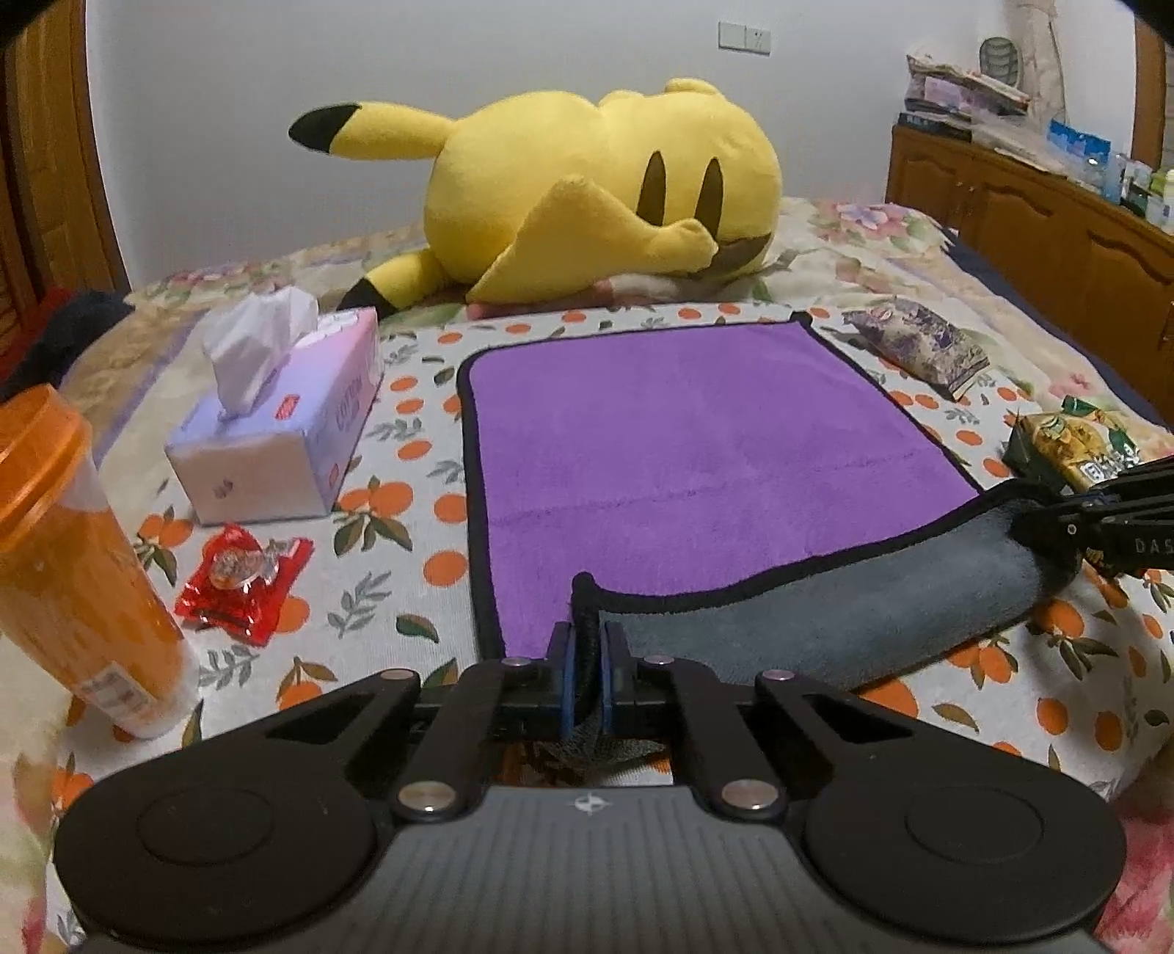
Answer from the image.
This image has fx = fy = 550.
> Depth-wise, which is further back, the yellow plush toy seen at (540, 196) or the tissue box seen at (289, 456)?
the yellow plush toy
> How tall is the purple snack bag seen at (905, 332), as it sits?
about 3.8 centimetres
